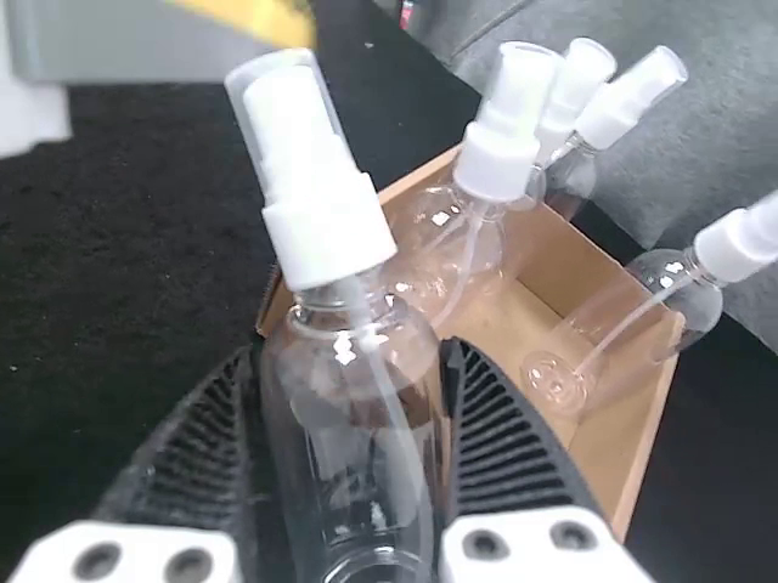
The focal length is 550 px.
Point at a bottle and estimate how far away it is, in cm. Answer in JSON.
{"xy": [568, 371], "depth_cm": 30.4}
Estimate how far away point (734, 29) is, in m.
0.304
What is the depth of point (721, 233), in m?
0.203
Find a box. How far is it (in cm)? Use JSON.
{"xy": [609, 443], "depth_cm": 24.3}
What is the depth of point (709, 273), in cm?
21.1
